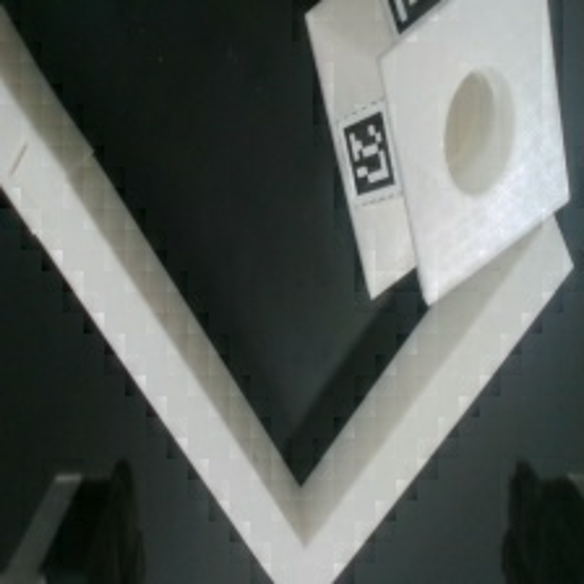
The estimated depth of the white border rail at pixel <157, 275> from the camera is 20 cm.
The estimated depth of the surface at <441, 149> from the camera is 14 cm.
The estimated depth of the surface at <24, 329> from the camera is 22 cm.
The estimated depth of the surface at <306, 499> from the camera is 24 cm.
